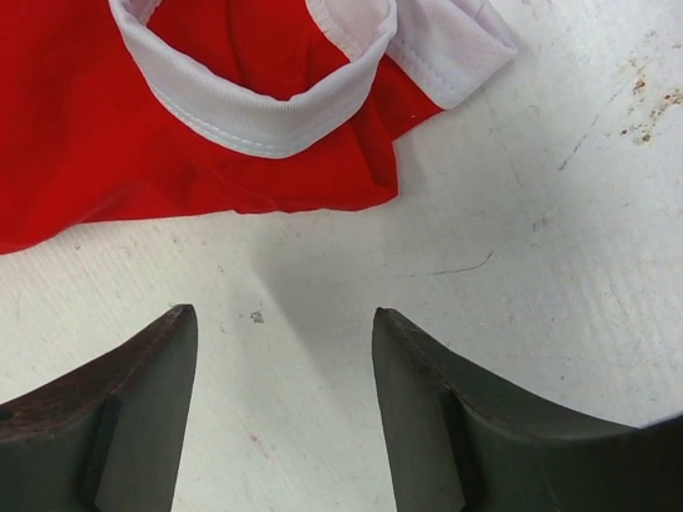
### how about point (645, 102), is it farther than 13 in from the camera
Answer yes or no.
No

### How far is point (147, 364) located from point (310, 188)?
About 64 mm

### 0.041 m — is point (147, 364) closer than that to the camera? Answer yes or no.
No

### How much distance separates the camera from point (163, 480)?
About 108 mm

